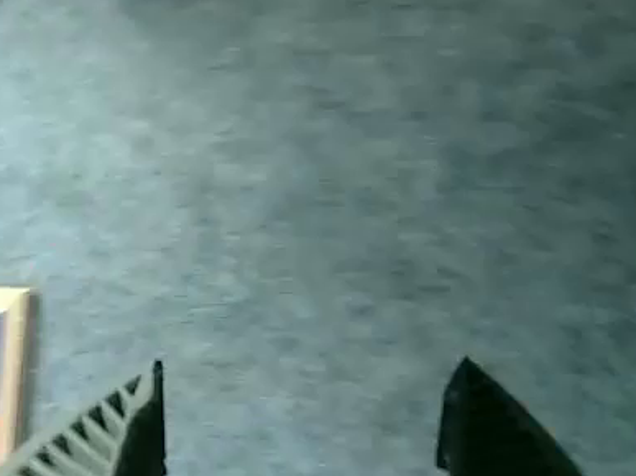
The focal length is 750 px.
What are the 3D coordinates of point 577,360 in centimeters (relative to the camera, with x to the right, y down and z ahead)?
(8.6, 4.1, 26.4)

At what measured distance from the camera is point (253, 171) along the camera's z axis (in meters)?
0.27

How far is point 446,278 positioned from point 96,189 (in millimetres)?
130

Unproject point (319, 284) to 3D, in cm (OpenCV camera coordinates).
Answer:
(0.1, 1.7, 26.7)

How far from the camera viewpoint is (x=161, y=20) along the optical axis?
0.875 ft

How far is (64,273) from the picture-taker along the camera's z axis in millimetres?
276

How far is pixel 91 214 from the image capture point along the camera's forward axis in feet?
0.89

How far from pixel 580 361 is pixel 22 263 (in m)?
0.20

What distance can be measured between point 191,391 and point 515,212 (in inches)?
5.16

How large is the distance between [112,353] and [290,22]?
138mm

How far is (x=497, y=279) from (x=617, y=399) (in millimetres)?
55

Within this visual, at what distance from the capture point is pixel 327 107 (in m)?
0.26

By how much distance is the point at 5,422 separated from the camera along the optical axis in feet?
0.93

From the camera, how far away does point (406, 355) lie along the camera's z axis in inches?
10.52

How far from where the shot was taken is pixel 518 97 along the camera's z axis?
257 millimetres

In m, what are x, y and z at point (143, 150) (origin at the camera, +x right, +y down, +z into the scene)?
(-0.064, -0.032, 0.268)

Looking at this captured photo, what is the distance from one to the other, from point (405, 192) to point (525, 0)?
7.2 centimetres

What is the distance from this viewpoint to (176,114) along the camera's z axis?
0.872ft
